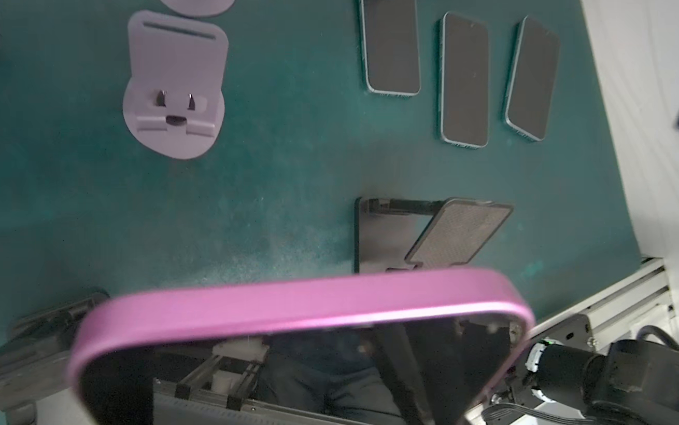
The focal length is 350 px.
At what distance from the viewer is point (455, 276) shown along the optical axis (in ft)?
0.201

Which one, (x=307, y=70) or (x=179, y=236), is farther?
(x=307, y=70)

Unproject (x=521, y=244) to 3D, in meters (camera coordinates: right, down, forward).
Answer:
(0.225, 0.039, 0.479)

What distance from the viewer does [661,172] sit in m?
0.598

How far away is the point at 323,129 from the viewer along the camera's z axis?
36.1cm

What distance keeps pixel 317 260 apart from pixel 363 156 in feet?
0.379

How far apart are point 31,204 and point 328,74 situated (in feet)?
0.944

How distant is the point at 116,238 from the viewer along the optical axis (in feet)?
0.852

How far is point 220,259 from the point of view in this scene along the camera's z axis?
298 millimetres

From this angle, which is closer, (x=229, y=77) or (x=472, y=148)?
(x=229, y=77)

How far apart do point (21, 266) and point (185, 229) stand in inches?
4.79

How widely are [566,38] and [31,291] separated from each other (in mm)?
698

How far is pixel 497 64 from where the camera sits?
48.8cm

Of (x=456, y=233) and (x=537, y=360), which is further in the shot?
(x=537, y=360)

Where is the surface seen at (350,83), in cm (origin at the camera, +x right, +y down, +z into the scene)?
(0.9, -12.7, 38.2)

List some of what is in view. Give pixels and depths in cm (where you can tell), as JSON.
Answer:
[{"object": "purple phone", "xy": [302, 301]}, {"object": "flat phones", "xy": [463, 79], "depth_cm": 45.0}]

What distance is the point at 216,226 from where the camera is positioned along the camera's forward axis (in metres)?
0.299

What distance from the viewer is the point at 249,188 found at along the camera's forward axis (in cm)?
31.8
